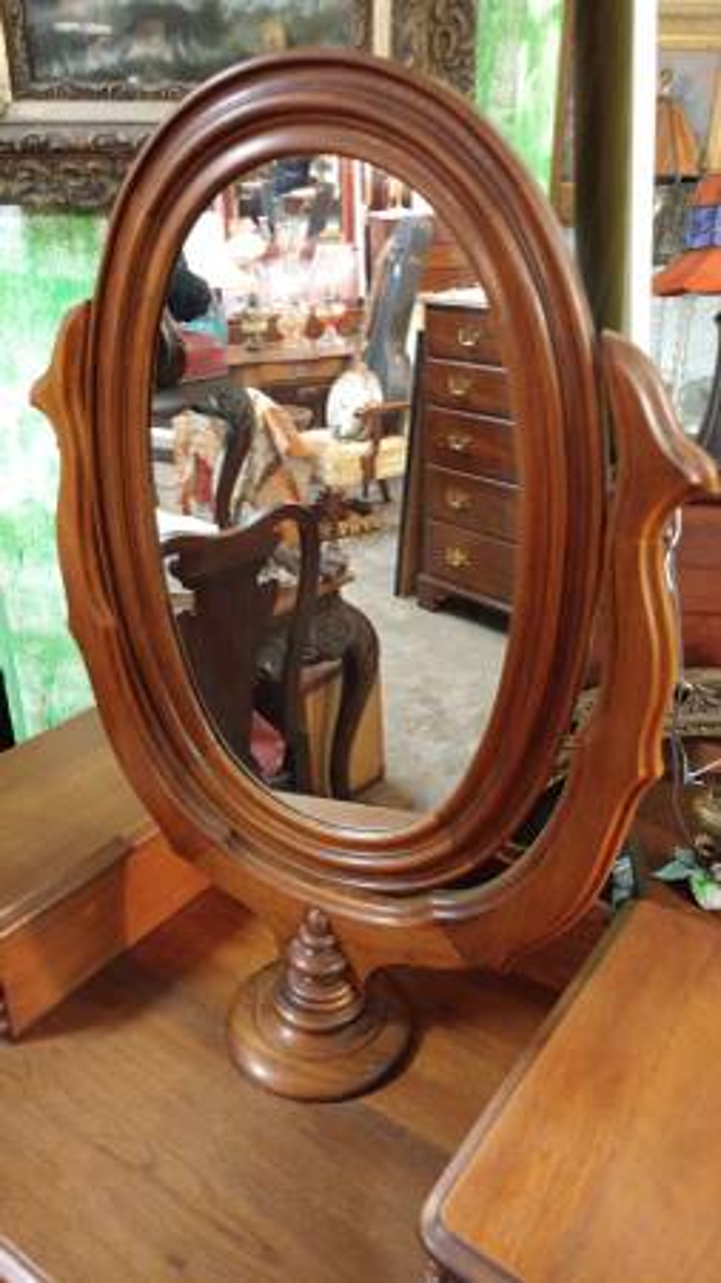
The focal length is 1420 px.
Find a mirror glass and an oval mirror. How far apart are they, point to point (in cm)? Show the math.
Mirror glass: at (357, 474), depth ~ 105.4 cm
Oval mirror: at (363, 540), depth ~ 106.8 cm
Offset across the image ~ 4.8 cm
Depth offset = 106.8 - 105.4 = 1.4 cm
Straight-line distance = sqrt(offset across the image**2 + depth offset**2) = sqrt(4.8**2 + 1.4**2) = 5.0 cm
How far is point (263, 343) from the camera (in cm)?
104.4
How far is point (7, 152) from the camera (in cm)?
149.6
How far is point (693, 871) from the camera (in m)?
1.186
